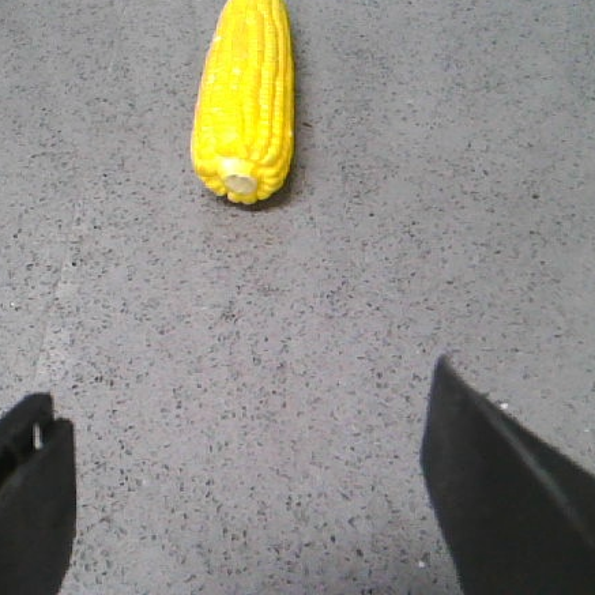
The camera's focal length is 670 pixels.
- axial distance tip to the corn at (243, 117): 23.2 centimeters
